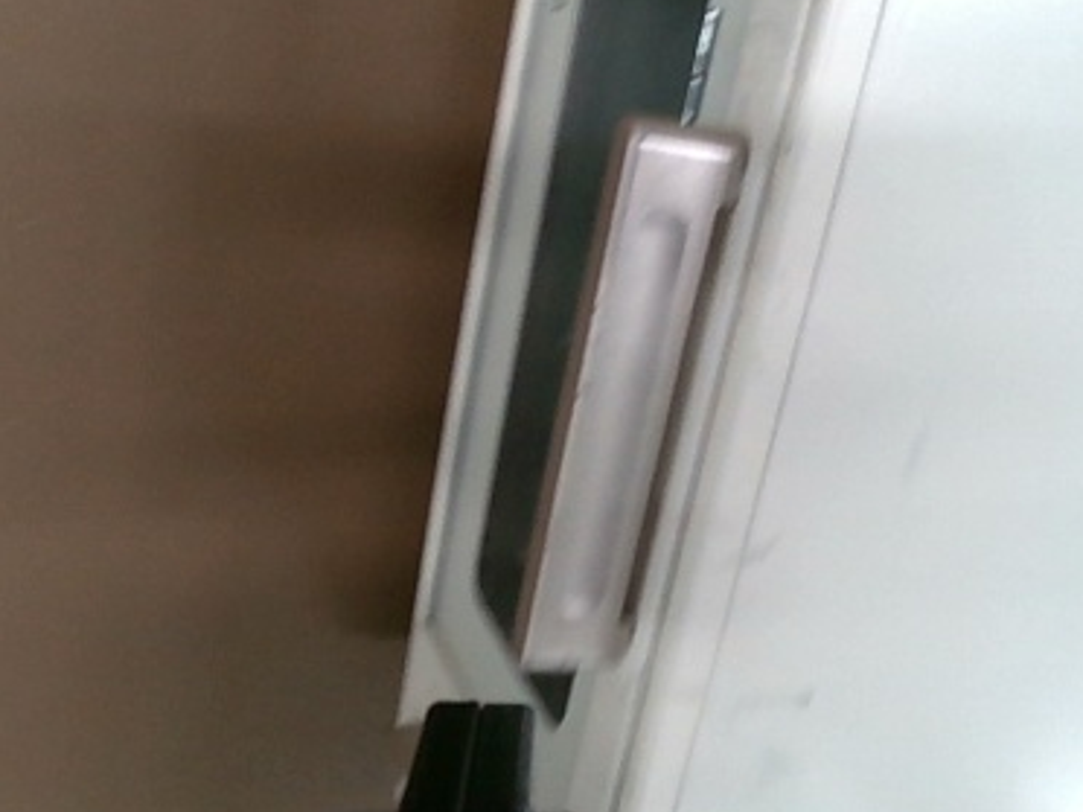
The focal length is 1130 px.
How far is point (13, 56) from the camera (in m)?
0.350
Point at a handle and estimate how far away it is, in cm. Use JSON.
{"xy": [618, 391], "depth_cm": 25.3}
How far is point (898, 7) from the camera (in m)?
0.227
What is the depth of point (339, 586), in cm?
46.0
